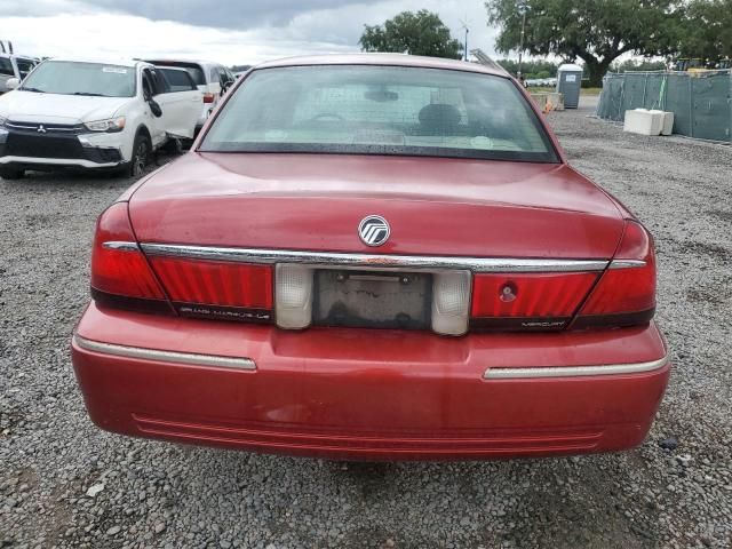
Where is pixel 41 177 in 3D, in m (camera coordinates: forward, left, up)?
(8.82, 4.69, 1.40)

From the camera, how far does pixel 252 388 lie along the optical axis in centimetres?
173

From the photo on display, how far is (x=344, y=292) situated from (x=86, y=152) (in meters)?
7.24

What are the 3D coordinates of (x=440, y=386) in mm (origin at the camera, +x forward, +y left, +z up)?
(1718, -211, -314)

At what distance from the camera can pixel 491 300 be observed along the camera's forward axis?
5.78ft

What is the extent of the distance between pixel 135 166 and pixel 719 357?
787cm

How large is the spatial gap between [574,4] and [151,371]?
6078 cm

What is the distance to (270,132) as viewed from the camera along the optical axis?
2.62 meters

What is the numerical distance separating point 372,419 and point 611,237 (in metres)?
0.88

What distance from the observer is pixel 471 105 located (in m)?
2.82

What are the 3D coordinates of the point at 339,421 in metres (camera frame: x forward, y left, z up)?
(1.76, 0.08, -0.42)

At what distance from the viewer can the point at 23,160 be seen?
311 inches

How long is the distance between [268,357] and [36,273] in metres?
3.84

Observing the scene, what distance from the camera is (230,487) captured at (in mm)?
2322

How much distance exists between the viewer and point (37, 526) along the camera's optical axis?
2.09m

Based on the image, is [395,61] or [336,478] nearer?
[336,478]

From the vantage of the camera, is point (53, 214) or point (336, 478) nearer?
point (336, 478)

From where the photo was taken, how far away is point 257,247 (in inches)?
68.1

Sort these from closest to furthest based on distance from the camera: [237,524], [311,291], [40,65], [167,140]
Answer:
[311,291]
[237,524]
[40,65]
[167,140]

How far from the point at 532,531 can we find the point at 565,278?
38.0 inches

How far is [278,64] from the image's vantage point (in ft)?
10.4

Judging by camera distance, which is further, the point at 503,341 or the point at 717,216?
the point at 717,216

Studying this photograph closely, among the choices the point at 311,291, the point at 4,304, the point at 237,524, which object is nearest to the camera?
the point at 311,291
